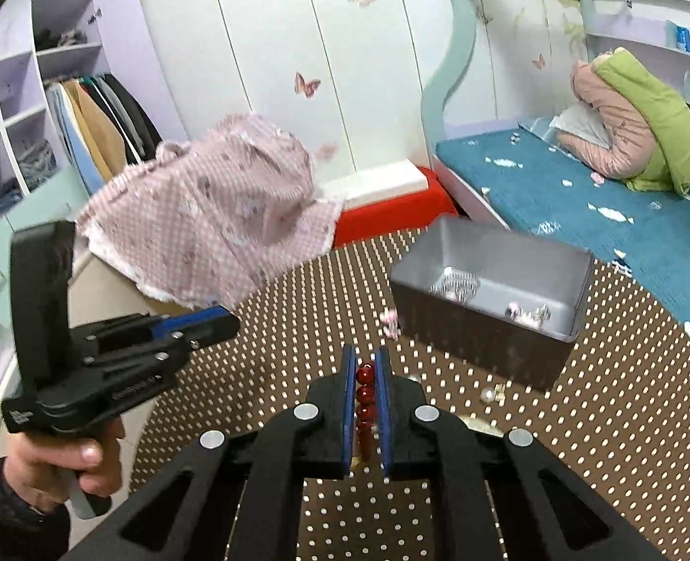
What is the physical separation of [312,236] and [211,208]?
530mm

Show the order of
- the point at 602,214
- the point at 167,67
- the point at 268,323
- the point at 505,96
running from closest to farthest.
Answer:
the point at 268,323 < the point at 602,214 < the point at 167,67 < the point at 505,96

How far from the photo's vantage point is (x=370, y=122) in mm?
1292

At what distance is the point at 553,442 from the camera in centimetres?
14.9

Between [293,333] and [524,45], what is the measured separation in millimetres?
1708

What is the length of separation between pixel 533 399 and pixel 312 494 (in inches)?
6.87

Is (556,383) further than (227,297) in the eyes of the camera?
No

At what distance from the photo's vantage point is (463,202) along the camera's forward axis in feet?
3.701

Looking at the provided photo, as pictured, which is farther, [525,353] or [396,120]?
[396,120]

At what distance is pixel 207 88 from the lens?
3.573ft

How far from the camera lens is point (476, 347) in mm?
202

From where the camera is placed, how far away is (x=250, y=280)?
830 mm

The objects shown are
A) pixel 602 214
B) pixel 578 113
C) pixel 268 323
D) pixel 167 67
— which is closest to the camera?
pixel 268 323

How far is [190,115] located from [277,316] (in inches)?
52.94

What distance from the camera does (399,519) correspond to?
148mm

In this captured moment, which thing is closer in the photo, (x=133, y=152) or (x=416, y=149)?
(x=133, y=152)

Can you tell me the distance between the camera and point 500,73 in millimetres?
1101

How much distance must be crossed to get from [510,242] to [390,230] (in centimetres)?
104.7

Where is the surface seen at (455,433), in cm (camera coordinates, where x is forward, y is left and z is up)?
(6.2, -2.6, -3.6)

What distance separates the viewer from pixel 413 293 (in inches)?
8.38

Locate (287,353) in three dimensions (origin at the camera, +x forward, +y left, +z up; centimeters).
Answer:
(28.5, 5.6, -7.0)

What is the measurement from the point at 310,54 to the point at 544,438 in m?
1.462

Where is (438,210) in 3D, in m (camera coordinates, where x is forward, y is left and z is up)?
(1.216, -0.393, 0.298)
